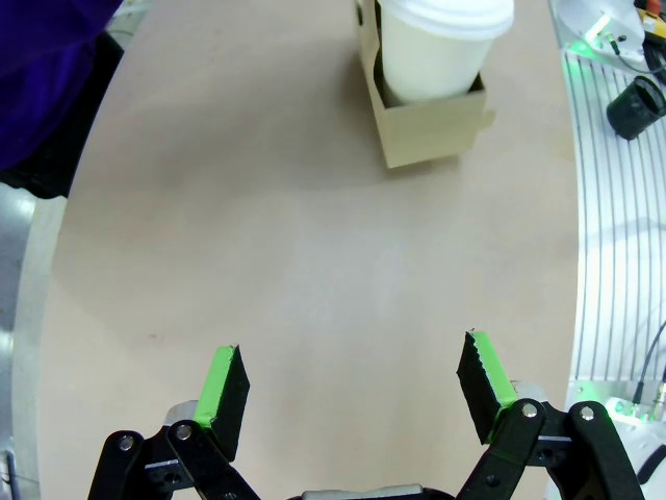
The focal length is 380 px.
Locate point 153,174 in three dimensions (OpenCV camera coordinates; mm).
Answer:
(-205, -93, 393)

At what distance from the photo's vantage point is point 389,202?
37.0 cm

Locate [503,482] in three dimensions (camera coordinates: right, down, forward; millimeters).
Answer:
(37, 49, 65)

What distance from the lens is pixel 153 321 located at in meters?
0.361

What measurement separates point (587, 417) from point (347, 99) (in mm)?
387

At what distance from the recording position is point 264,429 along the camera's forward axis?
335mm

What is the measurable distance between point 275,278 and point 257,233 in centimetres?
4.9

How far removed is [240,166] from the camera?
15.25 inches

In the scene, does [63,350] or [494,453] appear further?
[63,350]

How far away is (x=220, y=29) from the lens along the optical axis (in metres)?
0.430

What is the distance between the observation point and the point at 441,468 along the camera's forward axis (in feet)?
1.040

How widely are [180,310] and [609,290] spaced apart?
1.950 feet

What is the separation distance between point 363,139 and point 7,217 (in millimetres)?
1941

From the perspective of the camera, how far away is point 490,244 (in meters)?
0.356

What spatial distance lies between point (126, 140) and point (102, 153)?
0.038m

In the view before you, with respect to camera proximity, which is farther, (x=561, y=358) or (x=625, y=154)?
(x=625, y=154)

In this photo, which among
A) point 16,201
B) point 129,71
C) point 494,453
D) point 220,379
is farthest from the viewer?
point 16,201

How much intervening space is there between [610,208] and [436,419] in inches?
18.02

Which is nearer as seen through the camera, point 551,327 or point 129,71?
point 551,327

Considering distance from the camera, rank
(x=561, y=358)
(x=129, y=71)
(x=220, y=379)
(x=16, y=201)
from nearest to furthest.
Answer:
(x=220, y=379) → (x=561, y=358) → (x=129, y=71) → (x=16, y=201)

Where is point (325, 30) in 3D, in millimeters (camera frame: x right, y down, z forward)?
(-10, -282, 418)

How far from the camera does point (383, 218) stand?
0.368m

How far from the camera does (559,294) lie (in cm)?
34.2
